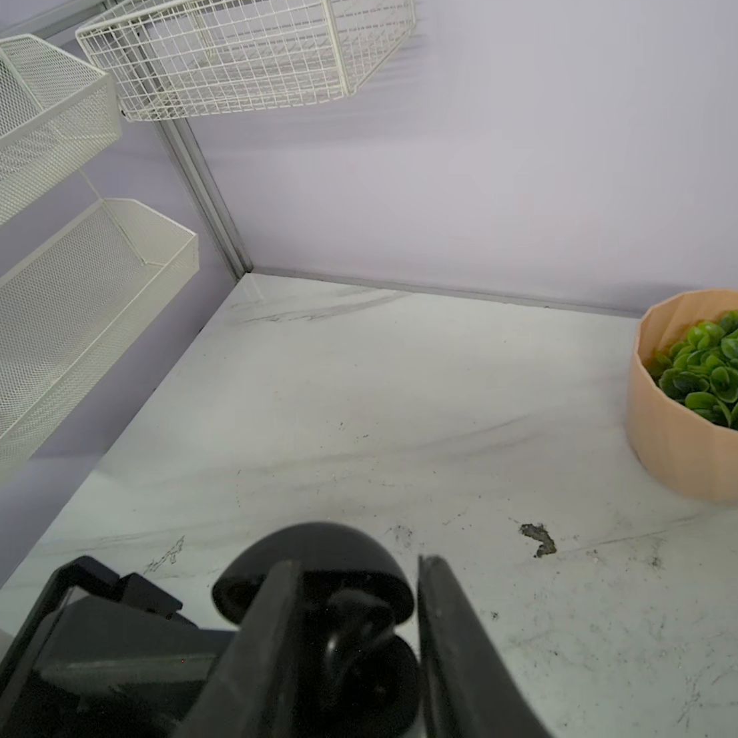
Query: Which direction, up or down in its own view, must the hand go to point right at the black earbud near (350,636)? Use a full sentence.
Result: In the gripper's camera frame, the direction toward the black earbud near (350,636) is down.
